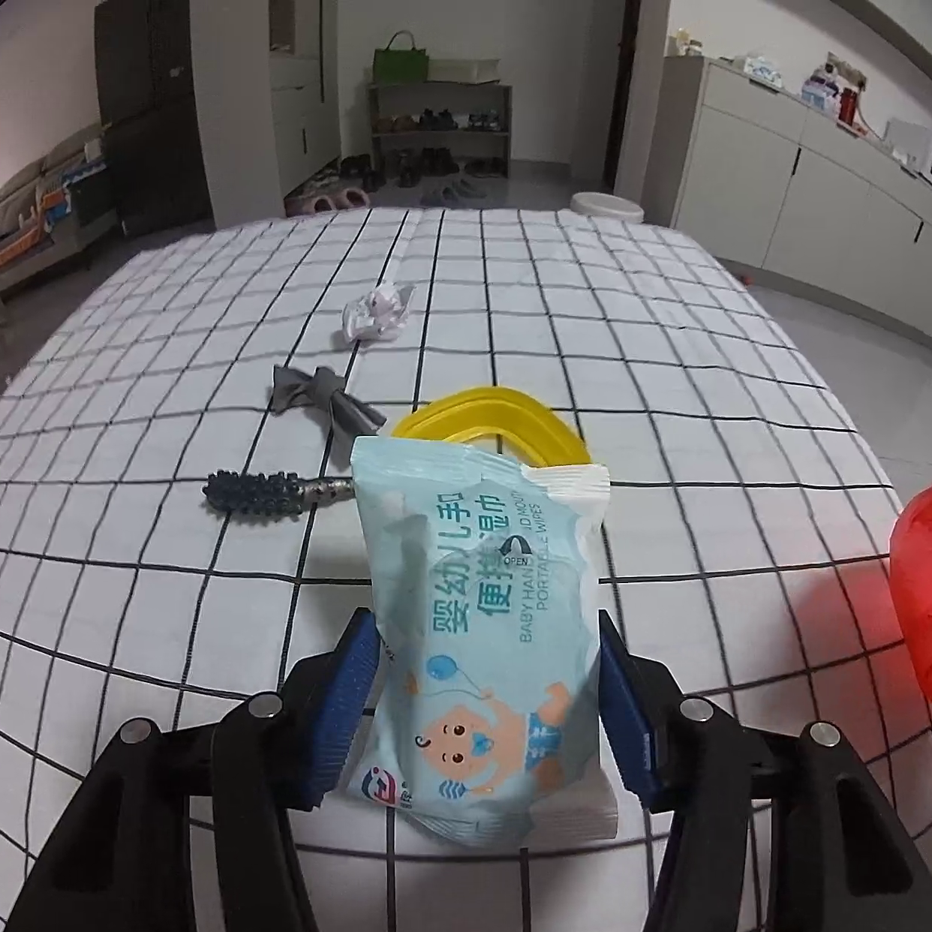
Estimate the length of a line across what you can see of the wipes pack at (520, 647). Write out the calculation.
Real span ≈ 5.1 cm
Opposite edges: (382, 641), (598, 651)
Span in the image = √((598 - 382)² + (651 - 641)²) = 216 px
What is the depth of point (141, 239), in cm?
180.0
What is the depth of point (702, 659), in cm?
14.4
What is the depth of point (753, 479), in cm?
19.7
